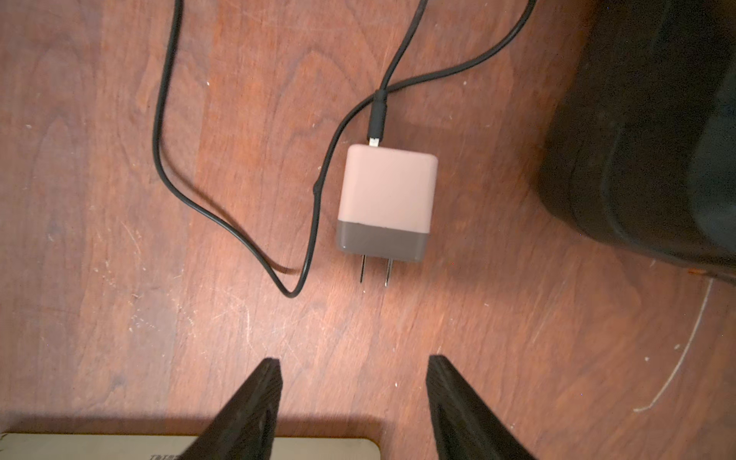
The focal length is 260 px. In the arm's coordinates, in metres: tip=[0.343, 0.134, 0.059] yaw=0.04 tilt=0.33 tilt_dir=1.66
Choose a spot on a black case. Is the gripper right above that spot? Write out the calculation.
Black case: pixel (646, 139)
Where the gripper would land: (360, 309)
Error right in the picture ≈ 0.087 m
Error up in the picture ≈ 0.078 m
Picture right, in the arm's axes = (cos(yaw), sin(yaw)) = (cos(0.04), sin(0.04)) = (0.999, 0.040)
Picture up, in the arm's axes = (-sin(yaw), cos(yaw)) = (-0.040, 0.999)
Move = error right * picture right + error up * picture up = 0.087 * (0.999, 0.040) + 0.078 * (-0.040, 0.999) = (0.084, 0.081) m
Goal = tip + move = (0.343, 0.134) + (0.084, 0.081) = (0.427, 0.215) m
Length of the move = sqrt(0.084^2 + 0.081^2) = 0.117 m
Lined up (within 0.02 m)? 0.117 >= 0.02, so no
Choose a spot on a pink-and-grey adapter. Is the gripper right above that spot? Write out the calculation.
Pink-and-grey adapter: pixel (385, 203)
Where the gripper would land: (360, 309)
Error right in the picture ≈ 0.011 m
Error up in the picture ≈ 0.058 m
Picture right, in the arm's axes = (cos(yaw), sin(yaw)) = (cos(0.04), sin(0.04)) = (0.999, 0.040)
Picture up, in the arm's axes = (-sin(yaw), cos(yaw)) = (-0.040, 0.999)
Move = error right * picture right + error up * picture up = 0.011 * (0.999, 0.040) + 0.058 * (-0.040, 0.999) = (0.009, 0.058) m
Goal = tip + move = (0.343, 0.134) + (0.009, 0.058) = (0.352, 0.192) m
Length of the move = sqrt(0.009^2 + 0.058^2) = 0.059 m
Lined up (within 0.02 m)? 0.059 >= 0.02, so no
